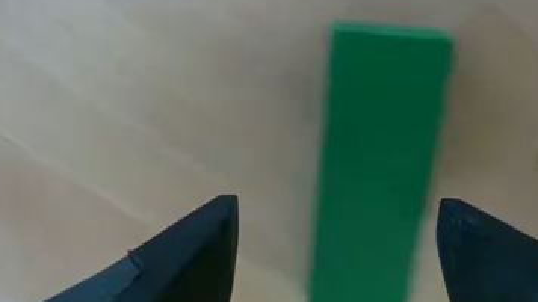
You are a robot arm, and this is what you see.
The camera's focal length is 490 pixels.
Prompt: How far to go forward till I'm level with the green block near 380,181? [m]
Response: About 0.019 metres, forward only.

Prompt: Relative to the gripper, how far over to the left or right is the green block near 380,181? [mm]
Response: I'd say 12 millimetres to the right.

